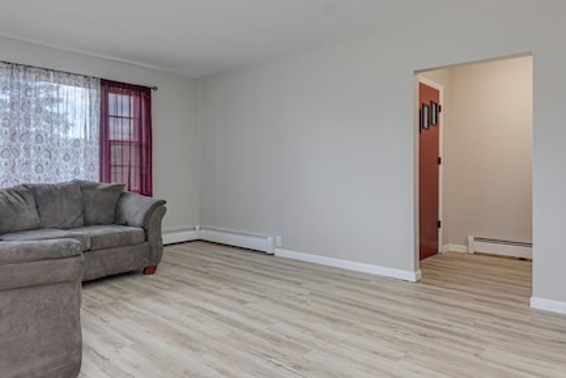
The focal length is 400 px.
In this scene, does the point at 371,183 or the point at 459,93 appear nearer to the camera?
the point at 371,183

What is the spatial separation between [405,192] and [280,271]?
157 cm

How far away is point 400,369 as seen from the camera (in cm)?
240

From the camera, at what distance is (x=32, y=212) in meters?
3.82

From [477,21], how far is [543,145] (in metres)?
1.23

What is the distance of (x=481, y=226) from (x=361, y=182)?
84.0 inches

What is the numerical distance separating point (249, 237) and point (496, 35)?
3617 mm

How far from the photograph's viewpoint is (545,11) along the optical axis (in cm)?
340

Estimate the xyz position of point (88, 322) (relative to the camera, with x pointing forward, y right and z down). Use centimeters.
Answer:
(285, -144, 98)

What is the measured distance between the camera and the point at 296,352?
2555mm

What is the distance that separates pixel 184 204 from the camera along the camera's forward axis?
6.07 m

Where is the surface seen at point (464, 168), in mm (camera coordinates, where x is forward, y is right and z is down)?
(5645, 2419, -305)

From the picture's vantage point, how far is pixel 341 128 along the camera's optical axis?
4637 mm

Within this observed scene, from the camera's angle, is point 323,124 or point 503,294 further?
point 323,124

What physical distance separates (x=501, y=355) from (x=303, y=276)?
1.98 metres

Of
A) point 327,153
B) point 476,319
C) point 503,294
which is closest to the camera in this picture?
point 476,319

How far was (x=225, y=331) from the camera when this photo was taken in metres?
2.82

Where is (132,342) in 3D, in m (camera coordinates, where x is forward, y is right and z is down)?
(2.58, -0.99, 0.99)

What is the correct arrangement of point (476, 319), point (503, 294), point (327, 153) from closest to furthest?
point (476, 319) → point (503, 294) → point (327, 153)

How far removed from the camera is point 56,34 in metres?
3.94

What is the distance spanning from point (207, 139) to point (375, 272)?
127 inches

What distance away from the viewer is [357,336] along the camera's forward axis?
2.83m

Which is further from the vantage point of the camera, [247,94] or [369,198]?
[247,94]
